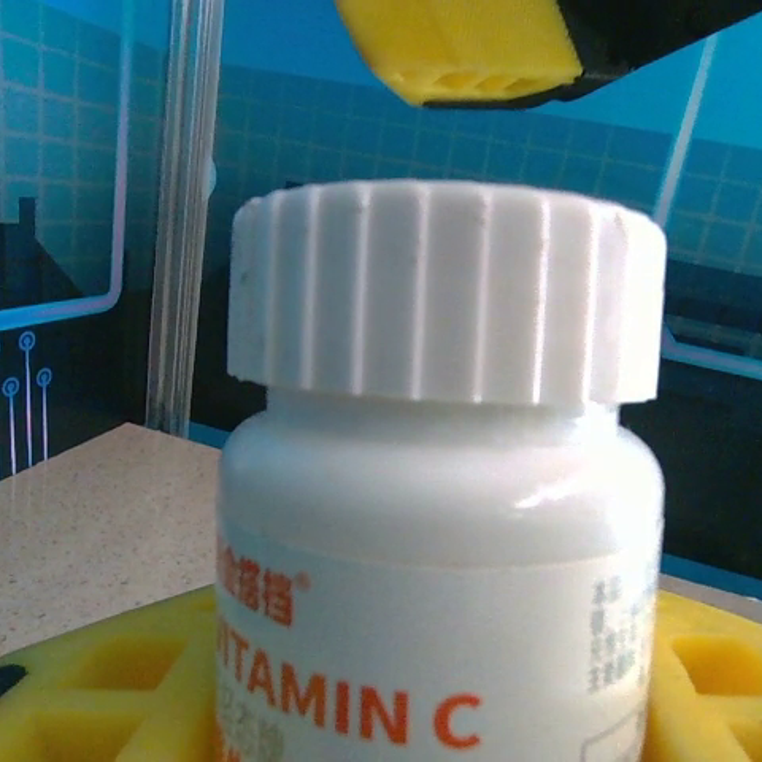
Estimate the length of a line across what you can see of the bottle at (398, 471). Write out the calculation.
Physical span ~ 3.9 cm
Endpoints: (219, 469), (660, 474)
Apparent span = sqrt((660 - 219)**2 + (474 - 469)**2) = 441 px
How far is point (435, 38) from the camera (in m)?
0.12
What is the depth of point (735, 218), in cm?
57.1
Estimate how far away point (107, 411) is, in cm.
67.8
